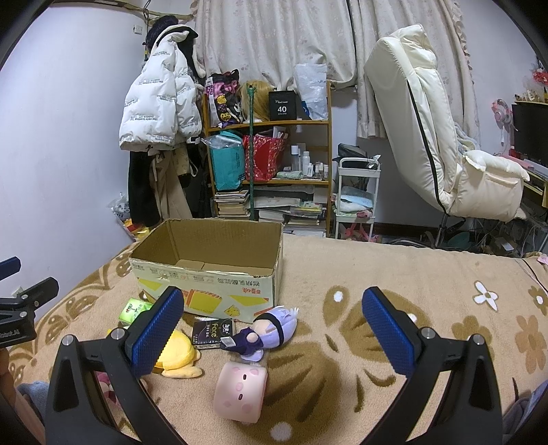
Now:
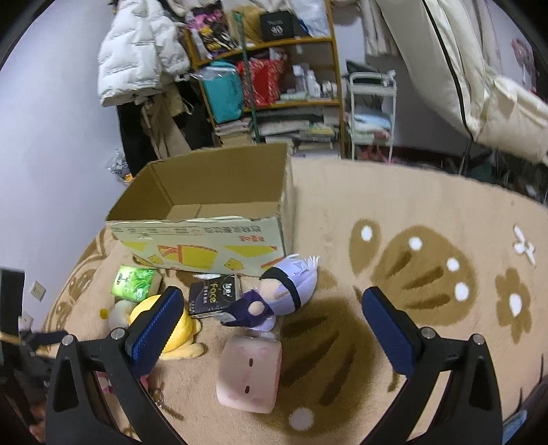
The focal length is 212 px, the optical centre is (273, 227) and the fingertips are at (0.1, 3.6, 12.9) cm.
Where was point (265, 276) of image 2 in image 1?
[258, 318]
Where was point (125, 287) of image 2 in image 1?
[134, 316]
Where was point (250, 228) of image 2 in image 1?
[252, 282]
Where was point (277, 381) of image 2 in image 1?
[262, 397]
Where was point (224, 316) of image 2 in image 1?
[228, 340]
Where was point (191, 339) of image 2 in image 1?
[191, 363]
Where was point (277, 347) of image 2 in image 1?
[265, 370]
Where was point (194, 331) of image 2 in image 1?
[194, 358]
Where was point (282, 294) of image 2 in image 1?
[272, 329]
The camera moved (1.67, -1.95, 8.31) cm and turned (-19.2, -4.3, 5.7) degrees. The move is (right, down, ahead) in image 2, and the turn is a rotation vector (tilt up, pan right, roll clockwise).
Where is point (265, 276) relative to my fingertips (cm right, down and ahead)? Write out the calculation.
Match in image 1: (258, 318)
Lens distortion: too large to triangulate
Depth ≈ 20.1 cm
Right of the camera = (x − centre x) × depth ÷ focal length = (265 − 273) × 20.1 ÷ 212 = -0.8 cm
Down from the camera = (y − centre y) × depth ÷ focal length = (276 − 227) × 20.1 ÷ 212 = 4.6 cm
Offset = (right, down, depth) − fingertips = (-0.8, 4.6, 20.1) − (0.1, 3.6, 12.9) = (-0.9, 1.0, 7.2) cm
Would the fingertips close on that exact spot? no
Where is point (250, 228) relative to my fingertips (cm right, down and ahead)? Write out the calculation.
Match in image 1: (252, 282)
Lens distortion: small
Without the rotation = (252, 282) rotated by (19.2, 4.3, -5.7) degrees = (270, 211)
Parallax in x = 270 − 250 = 20 px
Pixels from centre = 270 − 273 = -3 px
Depth = (focal length × move right − pixels from centre × move ahead) ÷ parallax = (212 × 1.67 − (-3) × 8.31) ÷ 20 = (354.04 − (-24.93)) ÷ 20 = 378.97 ÷ 20 = 18.9 cm
Right of the camera = (x − centre x) × depth ÷ focal length = (250 − 273) × 18.9 ÷ 212 = -2.1 cm
Down from the camera = (y − centre y) × depth ÷ focal length = (228 − 227) × 18.9 ÷ 212 = 0.1 cm
Offset = (right, down, depth) − fingertips = (-2.1, 0.1, 18.9) − (0.1, 3.6, 12.9) = (-2.2, -3.5, 6.0) cm
Would the fingertips close on that exact spot? no
